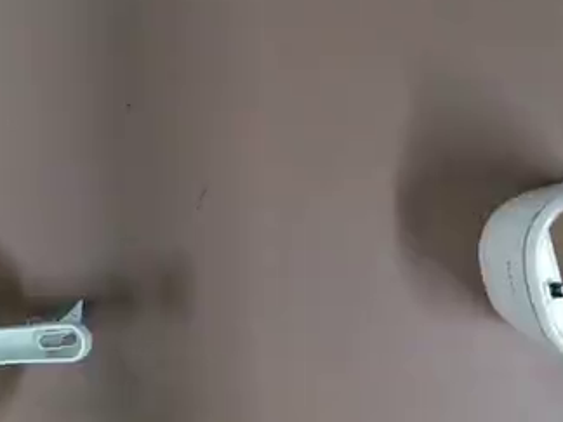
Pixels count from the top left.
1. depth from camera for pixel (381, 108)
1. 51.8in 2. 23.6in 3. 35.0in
2.
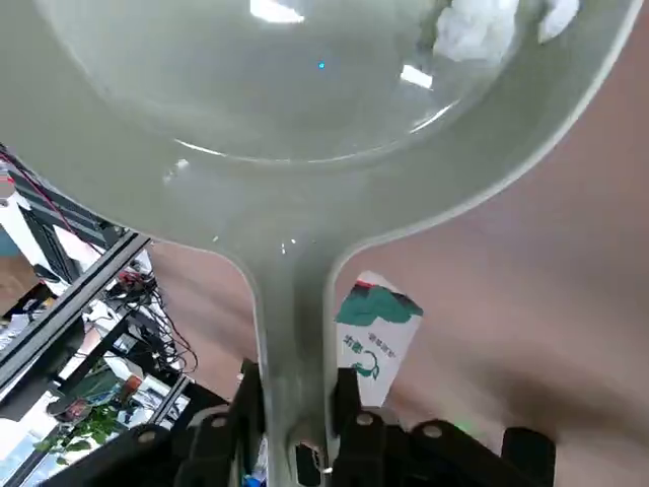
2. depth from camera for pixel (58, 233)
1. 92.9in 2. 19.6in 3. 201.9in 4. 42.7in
4.
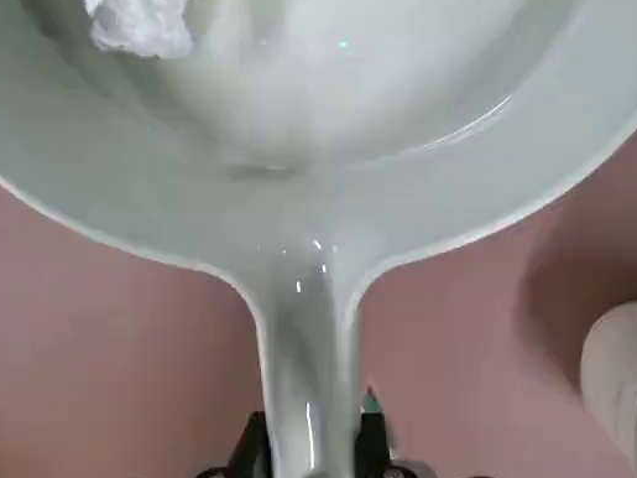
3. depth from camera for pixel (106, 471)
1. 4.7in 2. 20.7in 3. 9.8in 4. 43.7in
2.
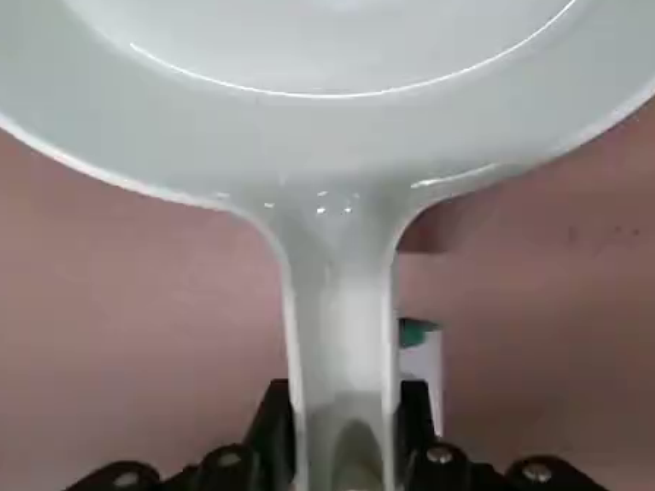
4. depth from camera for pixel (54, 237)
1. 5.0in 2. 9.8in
2.
